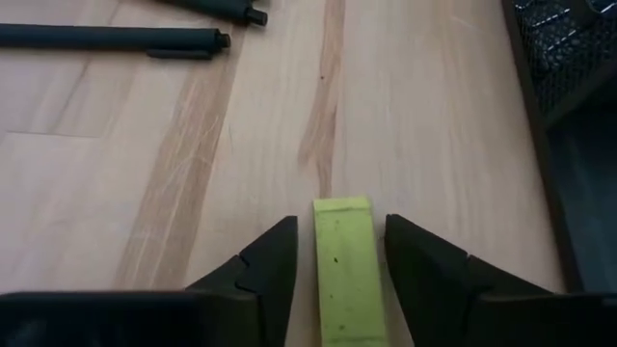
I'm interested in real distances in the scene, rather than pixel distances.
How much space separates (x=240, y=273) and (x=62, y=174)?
0.085 m

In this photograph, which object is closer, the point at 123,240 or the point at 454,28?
the point at 123,240

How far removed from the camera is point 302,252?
9.9 centimetres

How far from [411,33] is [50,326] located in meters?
0.140

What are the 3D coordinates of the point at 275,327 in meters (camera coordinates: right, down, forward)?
(-0.008, 0.035, 0.072)

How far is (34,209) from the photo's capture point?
0.104 meters

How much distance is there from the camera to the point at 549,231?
0.102 metres

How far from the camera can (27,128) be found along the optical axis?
11.5 cm

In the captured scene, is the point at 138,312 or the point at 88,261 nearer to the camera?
the point at 138,312

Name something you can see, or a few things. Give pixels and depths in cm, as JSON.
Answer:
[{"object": "wooden table", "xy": [145, 183], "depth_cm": 10.5}]

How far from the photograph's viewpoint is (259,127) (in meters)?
0.114

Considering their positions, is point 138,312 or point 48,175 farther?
point 48,175

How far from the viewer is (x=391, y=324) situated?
0.091 meters

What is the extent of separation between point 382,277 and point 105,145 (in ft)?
0.348

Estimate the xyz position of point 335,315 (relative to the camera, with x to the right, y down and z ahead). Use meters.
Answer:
(0.007, 0.039, 0.087)

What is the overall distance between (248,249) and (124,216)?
51 millimetres

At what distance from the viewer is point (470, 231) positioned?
0.103 m

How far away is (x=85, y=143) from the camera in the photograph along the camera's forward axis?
112 millimetres
